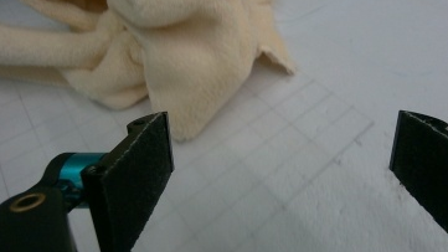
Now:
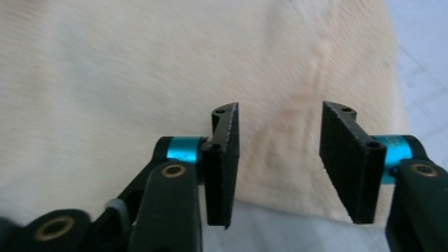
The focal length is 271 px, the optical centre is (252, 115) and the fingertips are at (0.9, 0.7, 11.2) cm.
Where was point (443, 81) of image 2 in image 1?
[311, 75]
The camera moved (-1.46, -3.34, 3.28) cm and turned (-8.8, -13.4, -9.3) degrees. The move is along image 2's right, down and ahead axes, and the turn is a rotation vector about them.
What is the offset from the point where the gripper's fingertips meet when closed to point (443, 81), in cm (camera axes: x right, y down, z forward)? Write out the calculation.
Same point in image 1: (311, 75)
Lens distortion: small
Corrected for the turn = (311, 75) rotated by (8.8, 13.4, 9.3) degrees = (396, 43)
Shift in x = 396 - 443 = -47 px
Pixels from centre = 396 - 252 = 144 px
Depth = (focal length * move right - pixels from centre * move ahead) / shift = (271 * (-1.46) - 144 * 3.28) / (-47) = (-395.66 - 472.32) / (-47) = -867.98 / (-47) = 18.5 cm
Right of the camera ~ 13.2 cm
Down from the camera ~ -2.3 cm
Offset = (right, down, depth) - fingertips = (13.2, -2.3, 18.5) - (0.9, 0.7, 11.2) = (12.3, -3.0, 7.3) cm
If I closed now, would that point be between the fingertips? no
